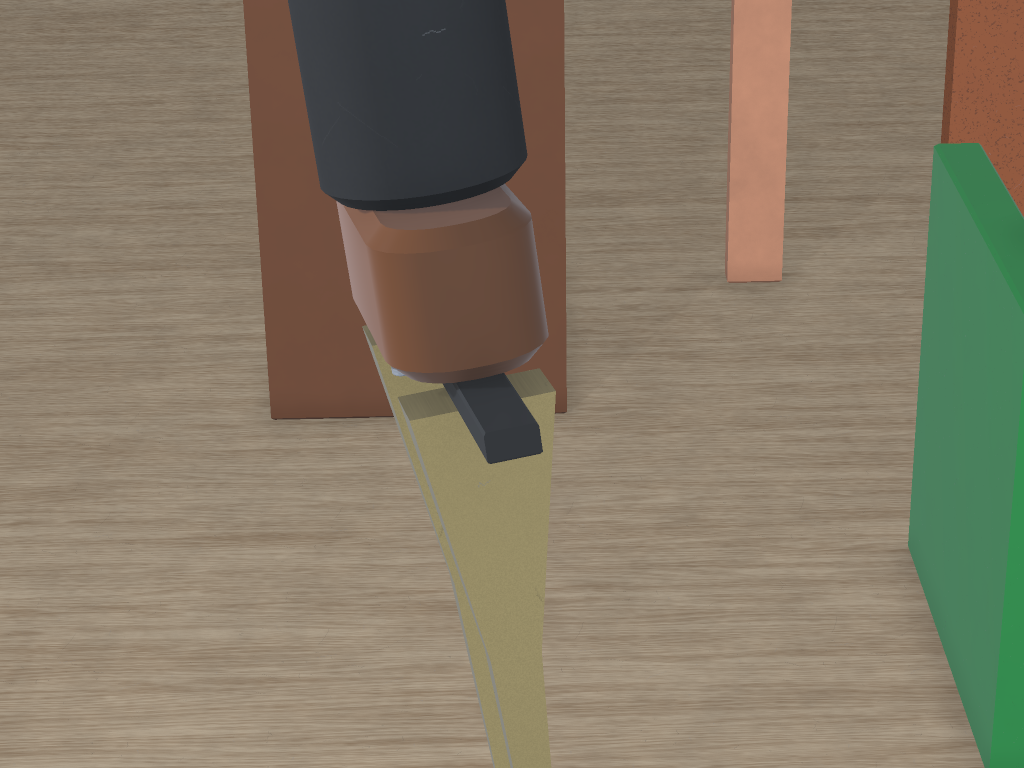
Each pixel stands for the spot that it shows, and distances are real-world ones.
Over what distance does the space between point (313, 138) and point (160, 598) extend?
2.263 m

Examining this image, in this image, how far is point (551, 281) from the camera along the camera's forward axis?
299.9 cm

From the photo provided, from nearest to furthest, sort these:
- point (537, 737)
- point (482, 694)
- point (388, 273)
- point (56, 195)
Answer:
point (388, 273) → point (537, 737) → point (482, 694) → point (56, 195)

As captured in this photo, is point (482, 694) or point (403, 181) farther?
point (482, 694)

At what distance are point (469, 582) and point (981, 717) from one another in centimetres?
196.5

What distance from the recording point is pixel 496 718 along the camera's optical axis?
1.707 feet

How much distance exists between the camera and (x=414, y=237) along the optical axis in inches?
16.95

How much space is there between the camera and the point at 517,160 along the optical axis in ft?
1.482

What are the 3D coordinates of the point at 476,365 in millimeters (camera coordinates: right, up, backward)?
(-7, 3, -436)

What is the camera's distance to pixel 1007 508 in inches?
86.73

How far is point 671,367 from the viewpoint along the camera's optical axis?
320.9 centimetres

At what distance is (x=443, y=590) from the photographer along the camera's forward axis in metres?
2.673

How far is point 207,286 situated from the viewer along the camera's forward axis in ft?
11.467

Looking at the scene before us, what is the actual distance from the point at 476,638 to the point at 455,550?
62 millimetres

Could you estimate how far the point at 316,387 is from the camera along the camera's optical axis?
305.8cm

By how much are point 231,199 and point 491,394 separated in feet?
11.281

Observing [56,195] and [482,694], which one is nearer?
[482,694]

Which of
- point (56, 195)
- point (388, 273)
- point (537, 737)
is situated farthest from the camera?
point (56, 195)

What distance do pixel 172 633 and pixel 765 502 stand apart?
74.5cm

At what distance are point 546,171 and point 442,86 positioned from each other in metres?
2.509

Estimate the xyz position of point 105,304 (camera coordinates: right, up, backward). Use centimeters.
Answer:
(-59.9, 11.7, -344.0)

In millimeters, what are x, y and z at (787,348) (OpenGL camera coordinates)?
(385, 50, -3260)

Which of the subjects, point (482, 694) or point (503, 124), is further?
point (482, 694)
